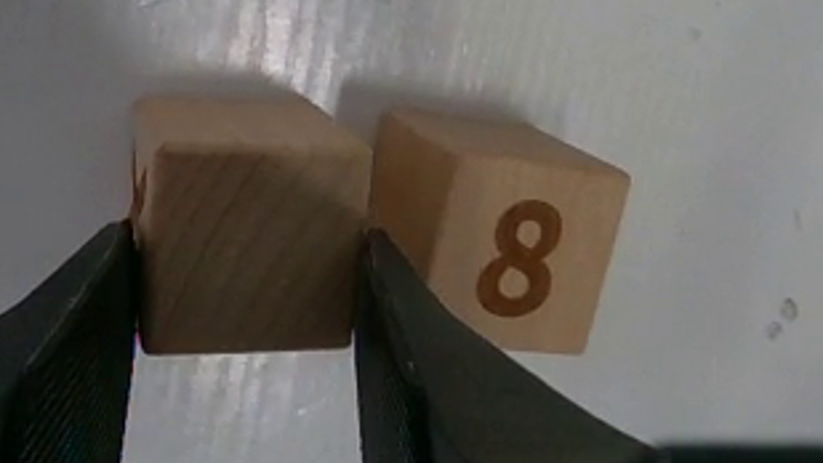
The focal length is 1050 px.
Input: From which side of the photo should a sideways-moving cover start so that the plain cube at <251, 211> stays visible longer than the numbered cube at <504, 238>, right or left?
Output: right
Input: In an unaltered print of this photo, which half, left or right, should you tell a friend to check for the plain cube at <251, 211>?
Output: left
